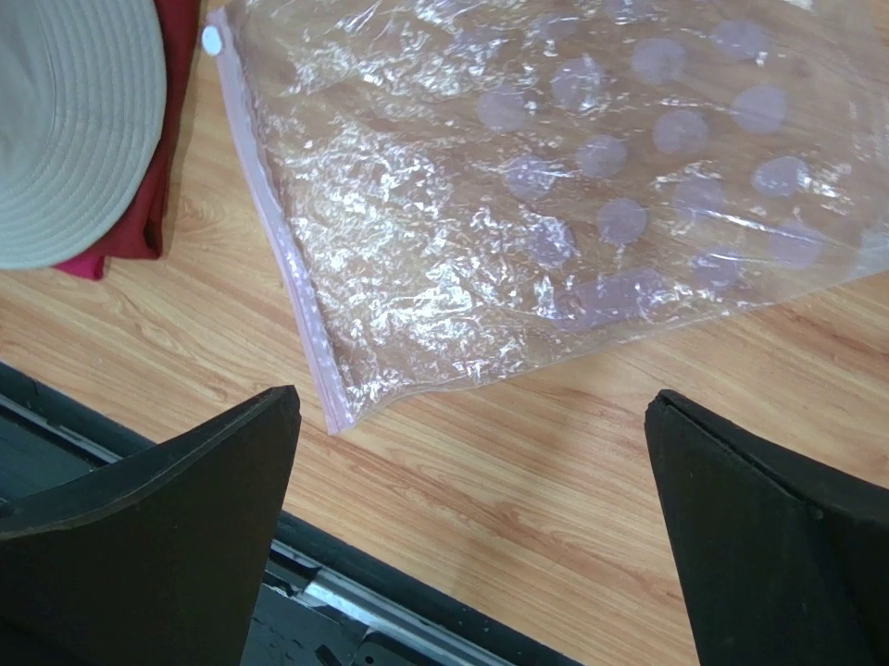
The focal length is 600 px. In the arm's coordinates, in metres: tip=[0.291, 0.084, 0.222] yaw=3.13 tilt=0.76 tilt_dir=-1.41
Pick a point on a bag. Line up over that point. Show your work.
Bag: pixel (552, 180)
Spot straight below the gripper: (531, 311)
Gap right in the picture ≈ 0.012 m
Gap up in the picture ≈ 0.074 m
Picture right, in the arm's axes = (cos(yaw), sin(yaw)) = (cos(3.13), sin(3.13)) = (-1.000, 0.012)
Picture up, in the arm's axes = (-sin(yaw), cos(yaw)) = (-0.012, -1.000)
Move = gap right · picture right + gap up · picture up = 0.012 · (-1.000, 0.012) + 0.074 · (-0.012, -1.000) = (-0.013, -0.074) m
Target = tip + move = (0.291, 0.084) + (-0.013, -0.074) = (0.278, 0.010) m
Length of the move = √((-0.013)² + (-0.074)²) = 0.075 m
Lined up before the move (within 0.02 m)? 0.075 ≥ 0.02, so no
